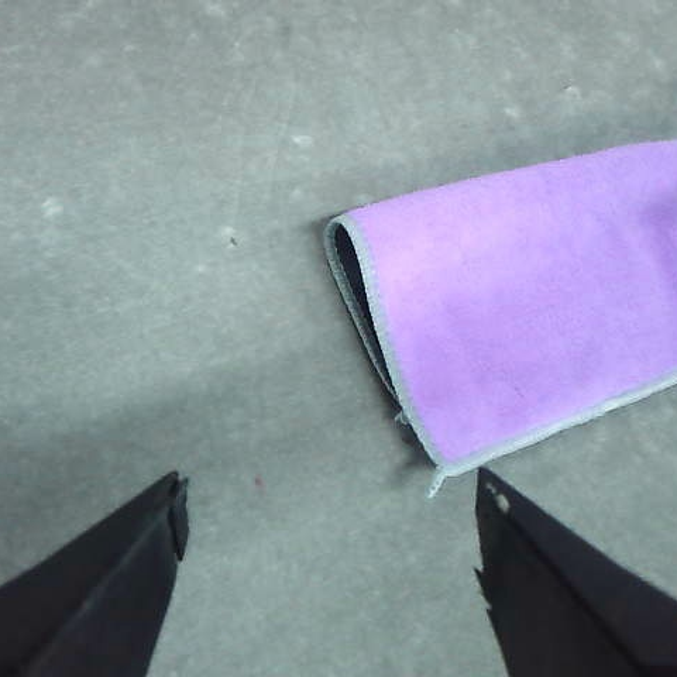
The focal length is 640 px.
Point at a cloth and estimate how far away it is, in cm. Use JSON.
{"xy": [526, 302], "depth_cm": 31.8}
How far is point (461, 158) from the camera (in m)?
0.355
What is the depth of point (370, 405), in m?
0.295
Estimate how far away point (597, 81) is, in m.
0.400
